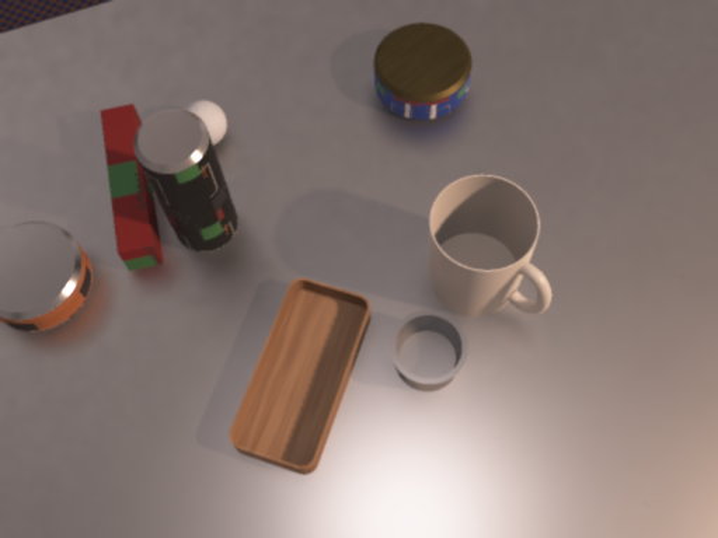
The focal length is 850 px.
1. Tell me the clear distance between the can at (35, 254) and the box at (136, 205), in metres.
Approximately 0.029 metres.
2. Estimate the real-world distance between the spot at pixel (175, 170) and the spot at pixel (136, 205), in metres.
Approximately 0.114 metres.
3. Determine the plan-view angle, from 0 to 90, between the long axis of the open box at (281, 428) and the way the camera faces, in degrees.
Approximately 23 deg.
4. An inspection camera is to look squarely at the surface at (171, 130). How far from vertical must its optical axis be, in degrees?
Approximately 0 deg.
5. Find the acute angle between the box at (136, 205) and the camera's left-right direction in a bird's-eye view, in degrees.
Approximately 77 deg.
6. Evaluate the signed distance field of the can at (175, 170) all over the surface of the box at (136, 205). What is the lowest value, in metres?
Approximately 0.014 metres.
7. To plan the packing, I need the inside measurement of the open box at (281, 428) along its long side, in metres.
Approximately 0.137 metres.
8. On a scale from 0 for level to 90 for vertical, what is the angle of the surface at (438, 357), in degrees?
Approximately 0 deg.
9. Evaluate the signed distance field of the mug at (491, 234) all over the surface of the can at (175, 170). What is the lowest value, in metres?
Approximately 0.160 metres.
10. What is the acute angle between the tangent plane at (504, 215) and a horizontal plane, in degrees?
Approximately 88 deg.
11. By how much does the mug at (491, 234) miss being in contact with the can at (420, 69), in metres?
Approximately 0.114 metres.
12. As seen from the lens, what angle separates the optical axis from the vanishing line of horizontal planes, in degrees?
Approximately 65 deg.
